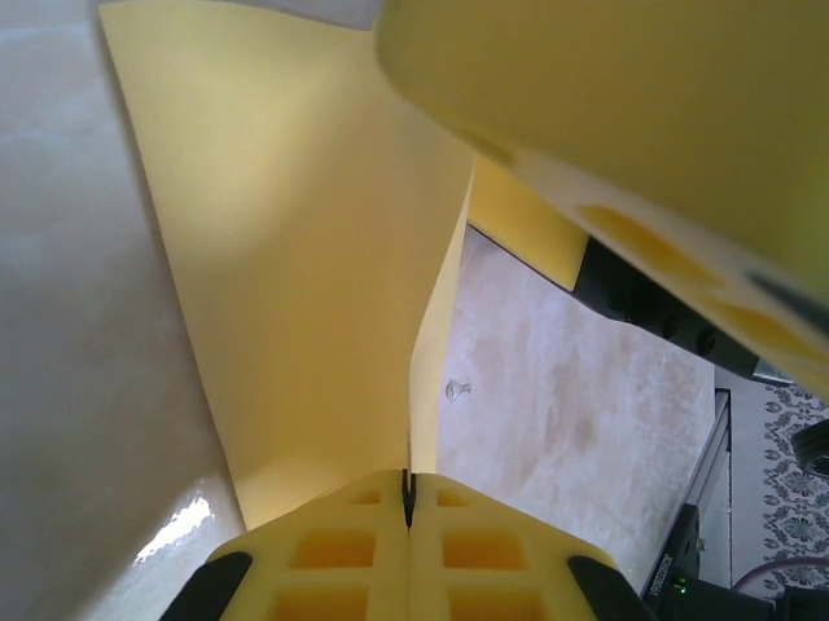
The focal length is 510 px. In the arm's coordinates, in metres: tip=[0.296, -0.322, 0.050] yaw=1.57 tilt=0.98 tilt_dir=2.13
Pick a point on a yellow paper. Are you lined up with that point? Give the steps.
Yellow paper: at (308, 193)
Where the gripper would land, going straight down: (299, 468)
Offset right in the picture: about -0.001 m
Offset up in the picture: about 0.060 m
Picture right, in the arm's axes = (cos(yaw), sin(yaw)) = (cos(1.57), sin(1.57)) = (0.001, 1.000)
Picture up, in the arm's axes = (-sin(yaw), cos(yaw)) = (-1.000, 0.001)
Move = offset right * picture right + offset up * picture up = -0.001 * (0.001, 1.000) + 0.060 * (-1.000, 0.001) = (-0.060, -0.001) m
New position = tip + move = (0.296, -0.322) + (-0.060, -0.001) = (0.236, -0.323) m
Length of the move = sqrt((-0.060)^2 + (-0.001)^2) = 0.060 m
Lined up (within 0.02 m)? 0.060 >= 0.02, so no
